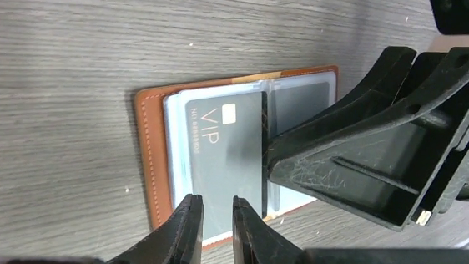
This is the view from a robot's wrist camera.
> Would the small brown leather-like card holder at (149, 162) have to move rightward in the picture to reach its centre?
yes
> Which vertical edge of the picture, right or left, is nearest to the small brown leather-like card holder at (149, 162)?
left
